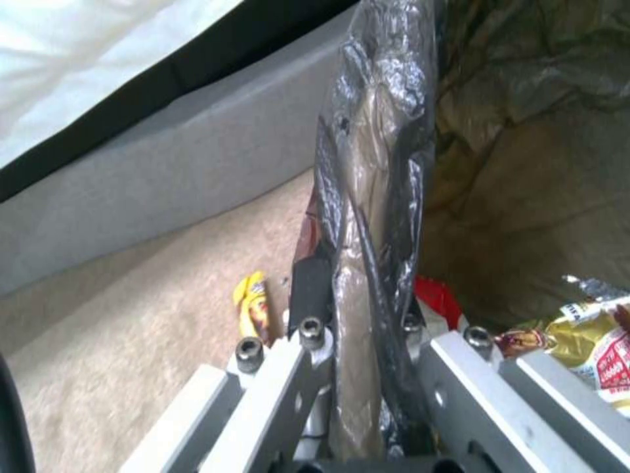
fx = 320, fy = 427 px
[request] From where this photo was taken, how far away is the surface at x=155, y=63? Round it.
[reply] ~40 cm
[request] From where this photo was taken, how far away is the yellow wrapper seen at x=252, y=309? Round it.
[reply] ~52 cm
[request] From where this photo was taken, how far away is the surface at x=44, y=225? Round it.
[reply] ~52 cm
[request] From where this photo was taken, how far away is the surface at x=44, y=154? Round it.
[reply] ~42 cm
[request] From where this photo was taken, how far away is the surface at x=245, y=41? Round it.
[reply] ~45 cm
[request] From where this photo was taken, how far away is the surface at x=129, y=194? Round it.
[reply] ~53 cm
